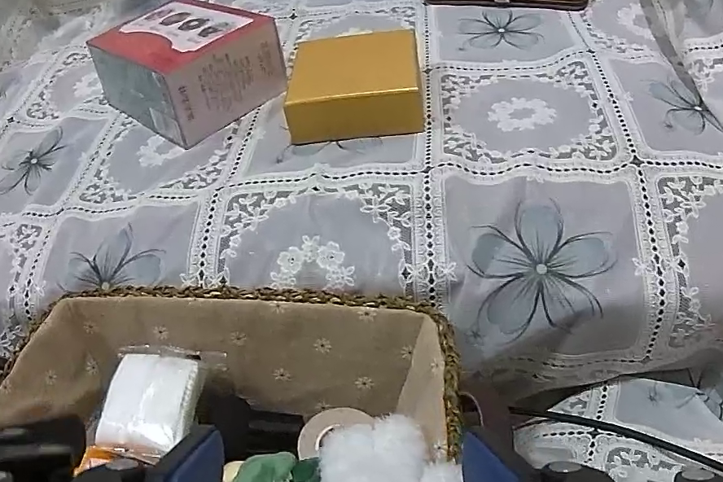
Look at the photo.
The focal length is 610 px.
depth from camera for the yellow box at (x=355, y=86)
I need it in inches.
14.5 in
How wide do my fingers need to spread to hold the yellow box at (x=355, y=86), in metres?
0.085 m
